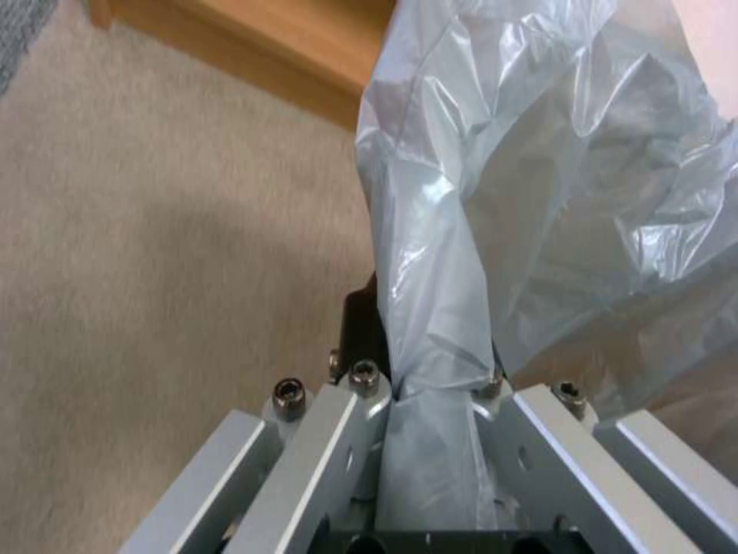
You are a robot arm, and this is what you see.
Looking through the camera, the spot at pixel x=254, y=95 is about 427 millimetres away.
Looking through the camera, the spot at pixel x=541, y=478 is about 78 millimetres away.
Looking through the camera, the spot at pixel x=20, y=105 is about 326 millimetres away.
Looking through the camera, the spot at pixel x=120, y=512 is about 269 millimetres away.
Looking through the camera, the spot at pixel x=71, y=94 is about 346 millimetres away.
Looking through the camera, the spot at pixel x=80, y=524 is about 258 millimetres away.
